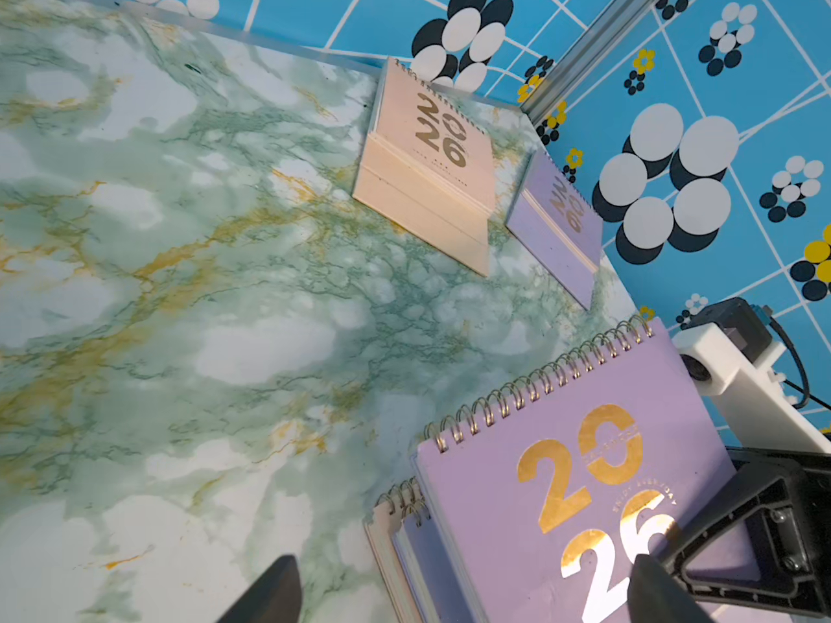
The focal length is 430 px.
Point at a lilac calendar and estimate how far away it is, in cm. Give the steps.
Pixel: (562, 491)
Endpoints: (469, 602), (698, 508)
Apparent size = √((698 − 469)² + (602 − 508)²) = 248 px
Real size ≈ 12.2 cm
Depth = focal length × real size / apparent size = 430 × 12.2 / 248 = 21.2 cm
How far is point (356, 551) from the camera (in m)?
0.25
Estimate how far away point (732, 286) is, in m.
0.67
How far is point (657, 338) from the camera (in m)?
0.23
